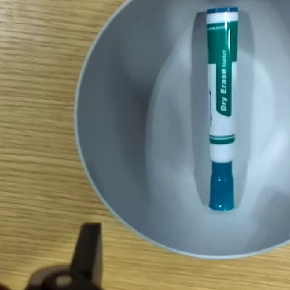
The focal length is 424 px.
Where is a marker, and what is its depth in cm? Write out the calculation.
Position in the image: (223, 96)
Endpoints: (222, 8), (222, 210)
Apparent size = 210 - 8 = 202 px
Real size ~ 13.1 cm
Distance from the camera = focal length * real size / apparent size = 424 * 13.1 / 202 = 27.5 cm
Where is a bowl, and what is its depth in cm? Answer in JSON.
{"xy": [121, 126], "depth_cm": 29.0}
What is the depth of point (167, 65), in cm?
29.6
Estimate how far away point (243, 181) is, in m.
0.309
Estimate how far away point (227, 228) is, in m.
0.292
